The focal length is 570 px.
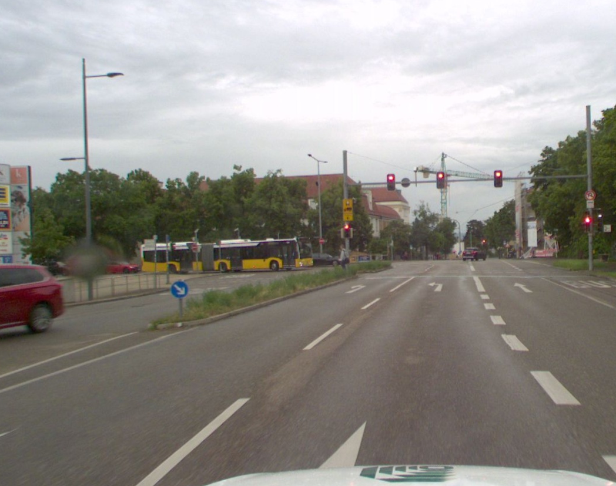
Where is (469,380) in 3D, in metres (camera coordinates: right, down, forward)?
(1.87, 1.55, 6.28)

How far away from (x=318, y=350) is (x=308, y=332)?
2.13 meters

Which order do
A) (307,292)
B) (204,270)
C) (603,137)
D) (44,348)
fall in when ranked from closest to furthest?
(44,348) < (307,292) < (603,137) < (204,270)

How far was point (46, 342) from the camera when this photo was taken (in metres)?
12.6

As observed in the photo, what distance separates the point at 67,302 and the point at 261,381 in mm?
10277

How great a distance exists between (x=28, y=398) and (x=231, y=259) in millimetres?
49856

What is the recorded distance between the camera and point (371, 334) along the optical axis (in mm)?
10197

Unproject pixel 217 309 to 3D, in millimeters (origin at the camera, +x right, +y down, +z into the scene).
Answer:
(-2189, 1703, 15273)

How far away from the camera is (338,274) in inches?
1151

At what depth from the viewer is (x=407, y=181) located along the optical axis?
35325mm

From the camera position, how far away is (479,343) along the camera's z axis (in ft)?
28.8

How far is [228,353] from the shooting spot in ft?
29.7

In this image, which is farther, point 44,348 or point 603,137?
point 603,137

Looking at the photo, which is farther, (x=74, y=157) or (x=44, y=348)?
(x=74, y=157)

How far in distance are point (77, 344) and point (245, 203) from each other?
7079 cm

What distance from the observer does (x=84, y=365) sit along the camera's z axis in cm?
889

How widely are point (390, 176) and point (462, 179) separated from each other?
4.44 meters

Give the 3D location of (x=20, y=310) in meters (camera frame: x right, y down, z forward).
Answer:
(-6.26, 1.52, 14.00)

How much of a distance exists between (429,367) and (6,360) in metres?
7.16

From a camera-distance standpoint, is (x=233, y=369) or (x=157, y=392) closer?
(x=157, y=392)

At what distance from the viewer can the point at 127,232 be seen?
3102 inches

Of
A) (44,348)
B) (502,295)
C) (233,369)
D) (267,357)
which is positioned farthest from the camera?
(502,295)

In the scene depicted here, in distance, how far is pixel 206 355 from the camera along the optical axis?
898 cm
